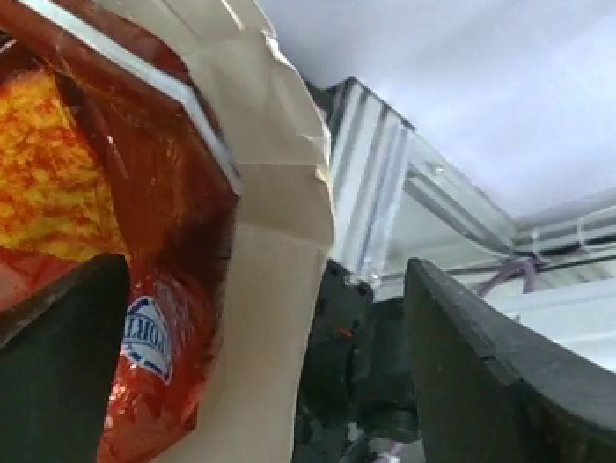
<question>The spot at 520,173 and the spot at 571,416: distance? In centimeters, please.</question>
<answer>70.8 centimeters</answer>
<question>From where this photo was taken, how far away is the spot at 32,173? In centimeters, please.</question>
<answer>16.5 centimeters</answer>
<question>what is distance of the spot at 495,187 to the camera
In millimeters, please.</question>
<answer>774 millimeters</answer>
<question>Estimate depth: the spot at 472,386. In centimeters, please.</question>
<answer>9.6 centimeters</answer>
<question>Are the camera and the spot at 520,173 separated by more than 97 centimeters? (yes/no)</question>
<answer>No</answer>
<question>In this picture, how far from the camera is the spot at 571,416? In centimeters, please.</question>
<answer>6.9 centimeters</answer>
